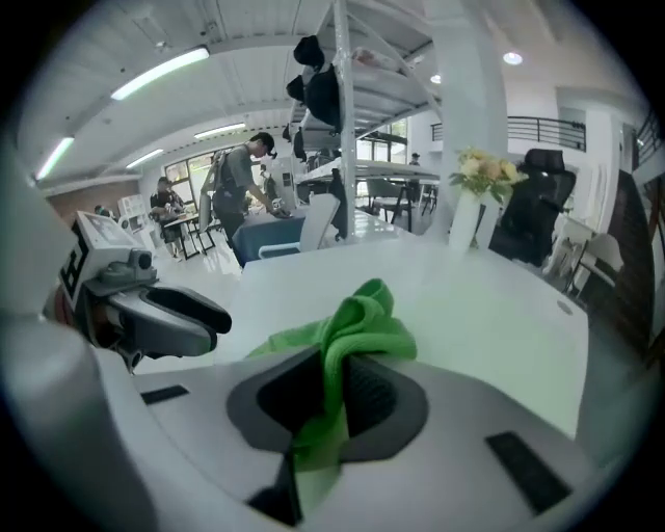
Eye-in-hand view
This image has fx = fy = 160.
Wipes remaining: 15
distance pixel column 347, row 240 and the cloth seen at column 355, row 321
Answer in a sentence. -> The distance from pixel column 347, row 240 to the cloth seen at column 355, row 321 is 541 mm.
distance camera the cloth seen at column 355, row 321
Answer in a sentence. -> The cloth seen at column 355, row 321 sits 102 mm from the camera.
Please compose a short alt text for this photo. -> A robotic gripper holds a green cloth over a white table in a bright indoor workspace.
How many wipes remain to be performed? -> There are 15 wipes remaining.
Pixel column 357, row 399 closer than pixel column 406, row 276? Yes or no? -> yes
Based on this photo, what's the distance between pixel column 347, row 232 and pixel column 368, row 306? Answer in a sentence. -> The distance separating pixel column 347, row 232 and pixel column 368, row 306 is roughly 525 mm.
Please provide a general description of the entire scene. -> The photo shows a bright indoor workspace with a white table in the foreground, where a gripper is handling a green cloth. A vase of flowers and a black office chair are visible on the right, while a person wearing a cap stands working at another table on the left. Shelving and ceiling lights are visible in the background.
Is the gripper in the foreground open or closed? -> Closed on a green cloth.
